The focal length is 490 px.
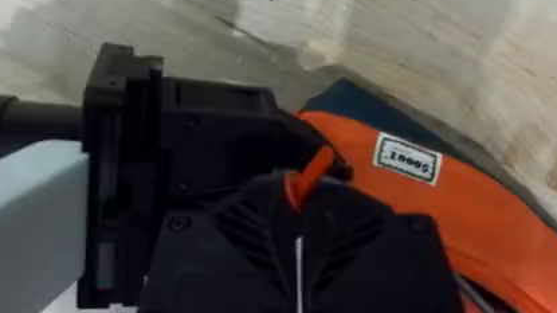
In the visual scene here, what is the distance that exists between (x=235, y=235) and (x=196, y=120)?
0.06 m

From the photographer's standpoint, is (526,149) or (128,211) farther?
(526,149)

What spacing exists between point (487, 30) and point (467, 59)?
19mm

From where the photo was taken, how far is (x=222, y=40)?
0.964 ft

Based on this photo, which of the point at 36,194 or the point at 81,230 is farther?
the point at 81,230

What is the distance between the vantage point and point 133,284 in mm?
209

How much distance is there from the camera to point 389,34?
11.11 inches

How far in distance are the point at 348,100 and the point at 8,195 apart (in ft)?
0.60

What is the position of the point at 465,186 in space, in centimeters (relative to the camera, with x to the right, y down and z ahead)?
(9.0, 1.4, 23.4)

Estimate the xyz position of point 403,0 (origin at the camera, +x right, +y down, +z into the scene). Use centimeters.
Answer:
(7.0, -8.8, 27.3)

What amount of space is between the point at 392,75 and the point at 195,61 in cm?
12.0

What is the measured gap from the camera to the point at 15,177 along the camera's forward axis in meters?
0.16

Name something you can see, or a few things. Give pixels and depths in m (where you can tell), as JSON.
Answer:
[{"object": "small white label", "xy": [407, 157], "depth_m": 0.231}, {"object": "orange fabric", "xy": [491, 225]}]

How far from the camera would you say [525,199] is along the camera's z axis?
1.045 ft

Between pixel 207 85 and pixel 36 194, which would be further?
pixel 207 85

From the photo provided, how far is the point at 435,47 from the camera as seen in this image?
28.3cm

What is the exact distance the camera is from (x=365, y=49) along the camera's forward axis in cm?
28.7

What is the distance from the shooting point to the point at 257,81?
30.2 cm
